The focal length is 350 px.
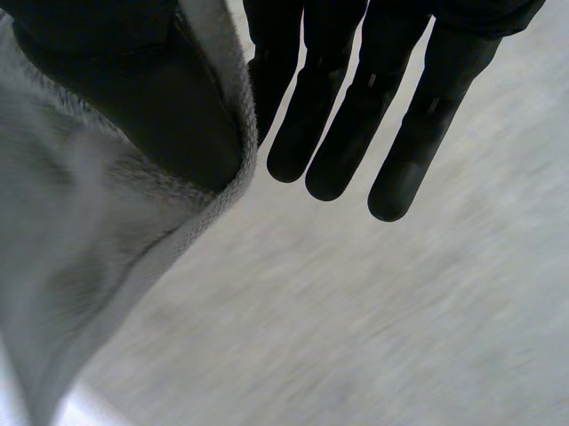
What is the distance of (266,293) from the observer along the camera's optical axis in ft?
1.878

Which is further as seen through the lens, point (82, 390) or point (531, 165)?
point (531, 165)

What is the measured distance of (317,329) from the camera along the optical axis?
0.582 meters

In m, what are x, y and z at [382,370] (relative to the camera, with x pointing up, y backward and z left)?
(-0.274, -0.594, -0.173)

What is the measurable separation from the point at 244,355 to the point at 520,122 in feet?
2.168

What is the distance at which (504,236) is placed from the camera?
0.643m

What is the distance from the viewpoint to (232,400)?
55.5cm

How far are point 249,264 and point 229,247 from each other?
0.043 metres

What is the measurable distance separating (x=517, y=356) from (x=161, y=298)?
25.16 inches

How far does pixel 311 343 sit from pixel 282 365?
0.060 meters

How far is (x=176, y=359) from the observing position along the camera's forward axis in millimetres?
546

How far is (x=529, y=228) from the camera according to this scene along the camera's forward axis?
65.1 cm

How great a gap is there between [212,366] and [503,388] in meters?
0.521

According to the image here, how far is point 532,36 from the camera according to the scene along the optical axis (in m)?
0.673

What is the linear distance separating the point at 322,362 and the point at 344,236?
213mm

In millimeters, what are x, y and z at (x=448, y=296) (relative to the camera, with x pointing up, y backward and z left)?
(-155, -620, -297)

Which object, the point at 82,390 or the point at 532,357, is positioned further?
the point at 532,357

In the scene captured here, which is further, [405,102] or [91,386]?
[405,102]

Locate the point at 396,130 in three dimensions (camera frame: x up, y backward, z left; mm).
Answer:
(142, -619, -205)

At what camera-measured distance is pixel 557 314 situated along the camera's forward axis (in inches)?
25.60

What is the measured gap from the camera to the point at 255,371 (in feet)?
1.848
